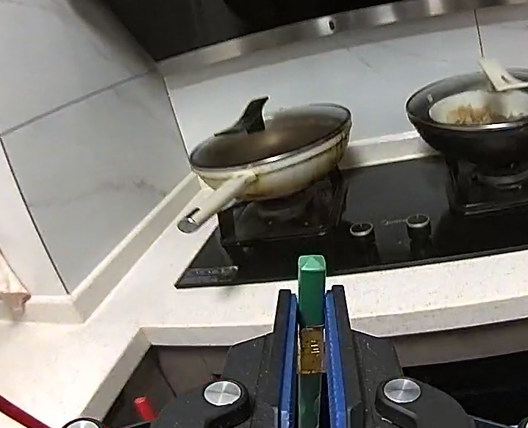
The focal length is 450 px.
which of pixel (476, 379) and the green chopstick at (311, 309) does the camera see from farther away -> Pixel (476, 379)
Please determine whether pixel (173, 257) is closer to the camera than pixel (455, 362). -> No
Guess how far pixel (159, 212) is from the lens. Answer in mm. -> ~1054 mm
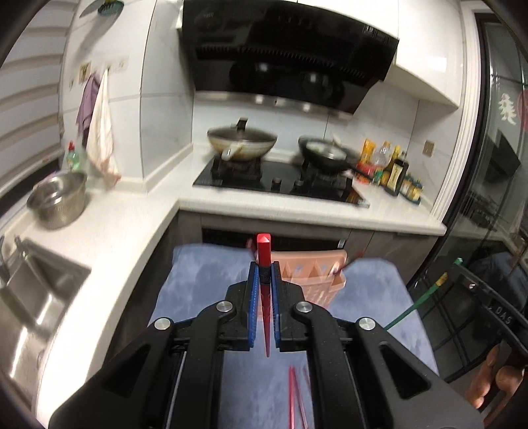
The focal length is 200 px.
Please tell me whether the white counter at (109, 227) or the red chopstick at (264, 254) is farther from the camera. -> The white counter
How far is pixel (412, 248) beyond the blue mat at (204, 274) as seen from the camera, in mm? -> ~371 mm
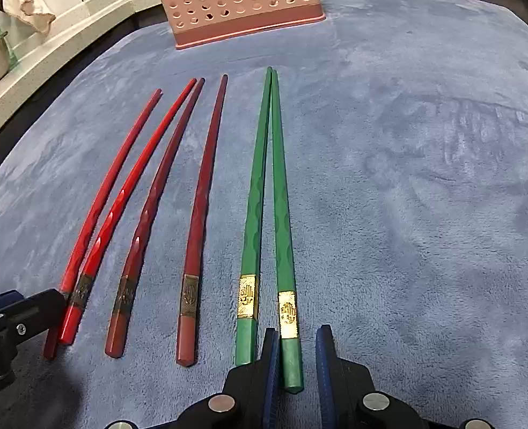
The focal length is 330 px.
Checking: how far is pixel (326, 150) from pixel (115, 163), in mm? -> ~153 mm
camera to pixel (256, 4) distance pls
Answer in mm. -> ~330 mm
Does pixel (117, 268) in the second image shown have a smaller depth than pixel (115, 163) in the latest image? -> No
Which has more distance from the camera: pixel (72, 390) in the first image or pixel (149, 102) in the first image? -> Pixel (149, 102) in the first image
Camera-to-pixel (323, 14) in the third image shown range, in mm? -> ~346 mm
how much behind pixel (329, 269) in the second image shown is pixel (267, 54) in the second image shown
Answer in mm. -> ~269 mm
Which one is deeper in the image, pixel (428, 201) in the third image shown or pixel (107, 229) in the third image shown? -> Pixel (107, 229) in the third image shown
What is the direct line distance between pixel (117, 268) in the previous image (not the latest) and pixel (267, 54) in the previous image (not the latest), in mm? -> ~965 mm
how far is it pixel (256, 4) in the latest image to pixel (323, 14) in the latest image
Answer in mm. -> ~80 mm
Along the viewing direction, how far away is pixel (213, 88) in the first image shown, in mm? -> ~1134 mm
